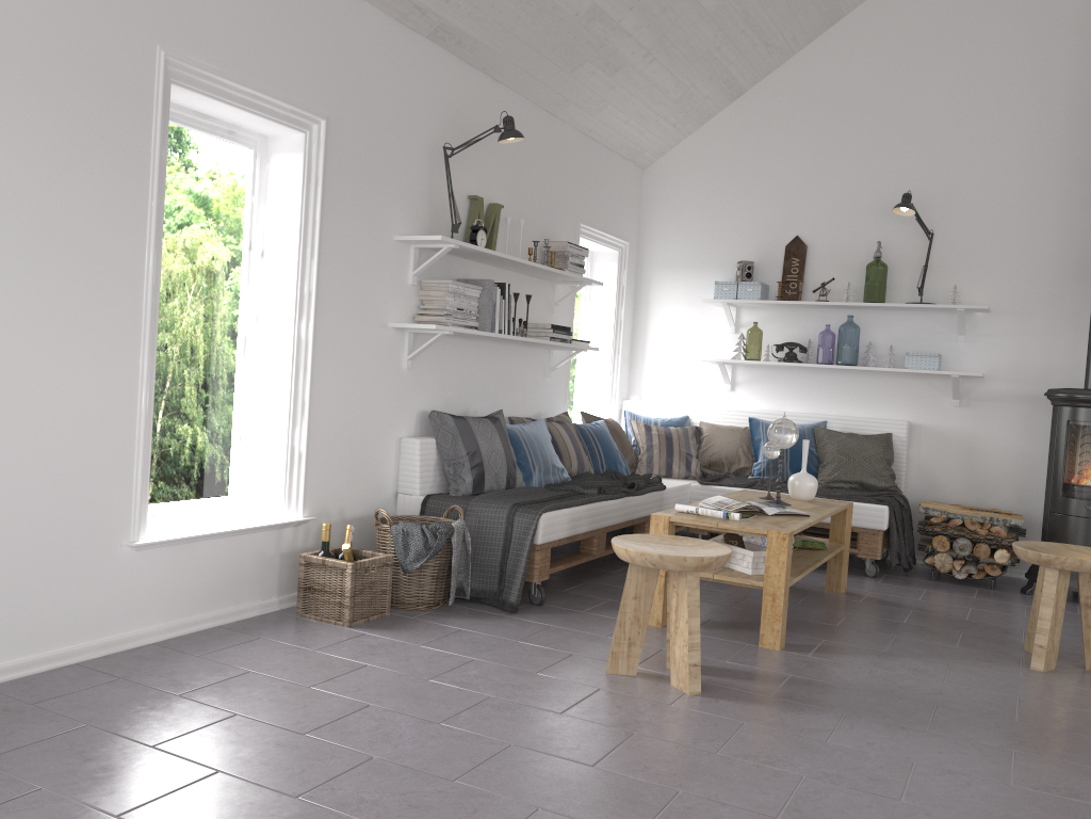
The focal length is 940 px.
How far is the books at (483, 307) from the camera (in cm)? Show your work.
Endpoints: (470, 278), (492, 331)
True size ≈ 29.8 cm
Size in the image = √((492 − 470)² + (331 − 278)²) = 57 px
Depth = focal length × true size / size in the image = 940 × 29.8 / 57 = 491.4 cm
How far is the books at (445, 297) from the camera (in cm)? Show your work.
Endpoints: (418, 295), (478, 299)
True size ≈ 30.3 cm
Size in the image = √((478 − 418)² + (299 − 295)²) = 60 px
Depth = focal length × true size / size in the image = 940 × 30.3 / 60 = 474.7 cm
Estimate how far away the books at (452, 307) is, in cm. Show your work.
Endpoints: (419, 306), (478, 309)
True size ≈ 29.6 cm
Size in the image = √((478 − 419)² + (309 − 306)²) = 59 px
Depth = focal length × true size / size in the image = 940 × 29.6 / 59 = 471.6 cm
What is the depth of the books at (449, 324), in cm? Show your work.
Endpoints: (414, 321), (477, 326)
True size ≈ 31.7 cm
Size in the image = √((477 − 414)² + (326 − 321)²) = 63 px
Depth = focal length × true size / size in the image = 940 × 31.7 / 63 = 473.0 cm
